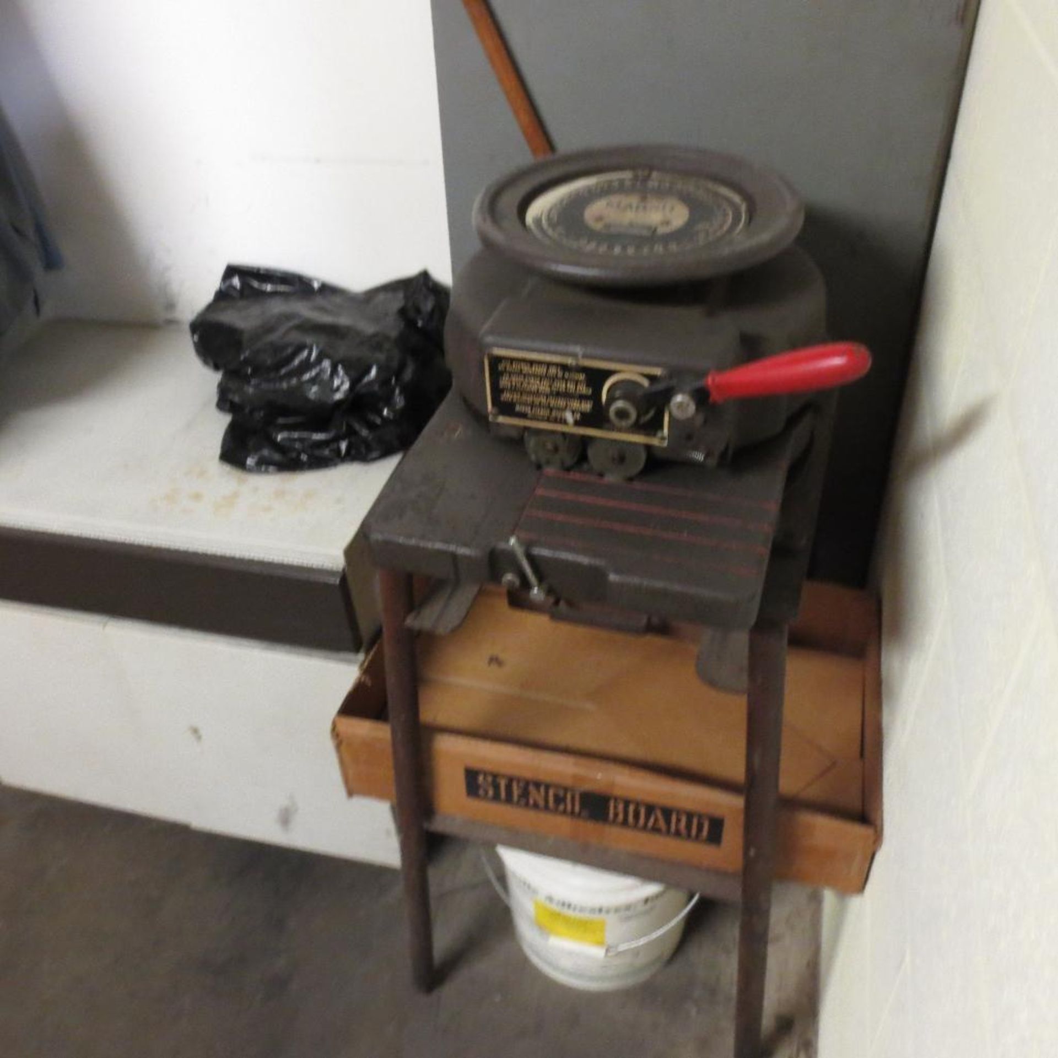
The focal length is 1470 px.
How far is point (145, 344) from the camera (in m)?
2.44
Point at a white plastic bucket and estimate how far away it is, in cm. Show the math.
Pixel: (592, 921)
Edge pixels: (507, 889), (674, 950)
Span in the image = sqrt((674 - 507)**2 + (950 - 889)**2) = 178 px
Actual span ~ 25.5 cm
Depth = focal length * actual span / span in the image = 1470 * 25.5 / 178 = 210.6 cm
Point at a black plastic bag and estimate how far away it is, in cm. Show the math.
Pixel: (322, 366)
Edge pixels: (203, 362), (442, 364)
Span in the image = sqrt((442 - 203)**2 + (364 - 362)**2) = 239 px
Actual span ~ 34.8 cm
Depth = focal length * actual span / span in the image = 1470 * 34.8 / 239 = 214.0 cm
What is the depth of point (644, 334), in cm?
155.8
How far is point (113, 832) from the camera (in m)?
2.48
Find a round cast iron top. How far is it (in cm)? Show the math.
Pixel: (639, 216)
Edge pixels: (474, 219), (801, 212)
Span in the image = sqrt((801 - 474)**2 + (219 - 212)**2) = 327 px
Actual span ~ 37.9 cm
Depth = focal length * actual span / span in the image = 1470 * 37.9 / 327 = 170.4 cm
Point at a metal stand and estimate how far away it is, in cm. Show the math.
Pixel: (408, 766)
Edge pixels: (392, 569), (423, 988)
Span in the image = sqrt((423 - 392)**2 + (988 - 569)**2) = 420 px
Actual span ~ 53.3 cm
Depth = focal length * actual span / span in the image = 1470 * 53.3 / 420 = 186.6 cm
